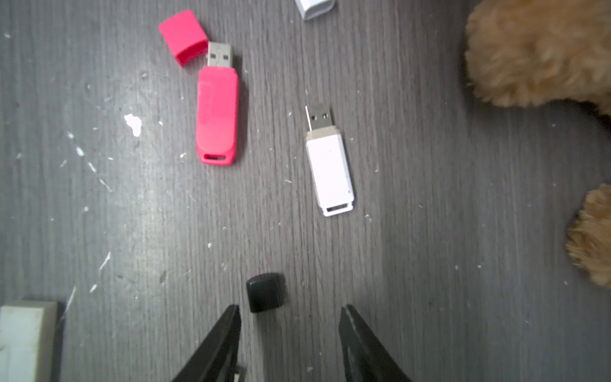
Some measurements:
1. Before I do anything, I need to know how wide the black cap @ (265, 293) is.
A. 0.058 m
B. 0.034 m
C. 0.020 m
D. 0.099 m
C
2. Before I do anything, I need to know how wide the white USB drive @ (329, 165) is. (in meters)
0.019 m
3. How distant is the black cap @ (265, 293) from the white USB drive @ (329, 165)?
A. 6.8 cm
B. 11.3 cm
A
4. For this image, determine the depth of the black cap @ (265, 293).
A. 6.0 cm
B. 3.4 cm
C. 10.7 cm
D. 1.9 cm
C
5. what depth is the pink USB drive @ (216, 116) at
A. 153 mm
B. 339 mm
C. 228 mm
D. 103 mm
D
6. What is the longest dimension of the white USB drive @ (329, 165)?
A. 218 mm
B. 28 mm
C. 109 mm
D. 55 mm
D
